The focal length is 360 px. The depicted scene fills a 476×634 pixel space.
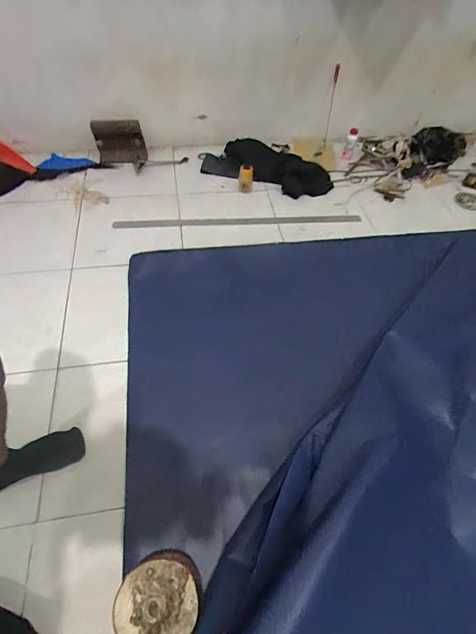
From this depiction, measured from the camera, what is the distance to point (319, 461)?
2.881 feet

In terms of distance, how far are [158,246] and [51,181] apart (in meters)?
0.621

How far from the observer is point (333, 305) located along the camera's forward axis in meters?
1.256

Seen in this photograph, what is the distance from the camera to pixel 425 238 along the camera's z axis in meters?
1.389

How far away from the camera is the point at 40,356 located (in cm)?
107.4

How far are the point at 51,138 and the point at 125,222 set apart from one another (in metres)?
0.591

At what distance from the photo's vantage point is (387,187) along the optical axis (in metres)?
1.666

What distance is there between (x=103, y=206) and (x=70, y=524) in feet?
3.771

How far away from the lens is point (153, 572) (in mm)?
655

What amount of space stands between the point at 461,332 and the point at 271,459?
30.89 inches

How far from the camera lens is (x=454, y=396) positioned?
107.0cm

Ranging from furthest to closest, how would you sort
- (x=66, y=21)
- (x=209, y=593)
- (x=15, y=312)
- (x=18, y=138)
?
(x=18, y=138), (x=66, y=21), (x=15, y=312), (x=209, y=593)

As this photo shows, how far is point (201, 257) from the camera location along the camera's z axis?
4.431 ft

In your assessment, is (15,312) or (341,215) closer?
(15,312)

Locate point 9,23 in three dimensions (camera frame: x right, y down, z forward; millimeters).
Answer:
(-828, -1063, 1289)

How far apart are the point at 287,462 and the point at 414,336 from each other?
0.609 meters

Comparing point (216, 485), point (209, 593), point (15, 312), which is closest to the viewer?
point (209, 593)

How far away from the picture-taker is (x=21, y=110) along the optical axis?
4.955 ft

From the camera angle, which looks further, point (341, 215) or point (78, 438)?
point (341, 215)

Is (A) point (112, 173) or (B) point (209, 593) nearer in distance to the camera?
(B) point (209, 593)

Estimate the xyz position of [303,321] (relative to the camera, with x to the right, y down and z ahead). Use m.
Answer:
(0.227, 0.015, 1.241)

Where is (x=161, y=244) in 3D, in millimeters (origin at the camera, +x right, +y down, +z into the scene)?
(-290, -278, 1358)

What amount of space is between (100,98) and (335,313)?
1.320 meters
